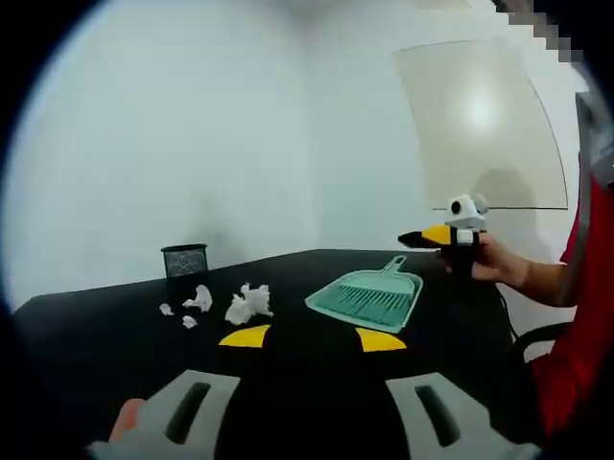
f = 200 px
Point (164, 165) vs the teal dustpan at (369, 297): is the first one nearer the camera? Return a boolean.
false
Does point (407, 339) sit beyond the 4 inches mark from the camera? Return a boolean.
true
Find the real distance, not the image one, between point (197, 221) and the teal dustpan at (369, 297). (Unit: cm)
about 53.2 centimetres
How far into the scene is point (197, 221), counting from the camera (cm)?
about 55.0 centimetres
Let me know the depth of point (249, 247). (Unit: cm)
about 70.0 centimetres
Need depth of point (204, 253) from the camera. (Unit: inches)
about 13.1 inches
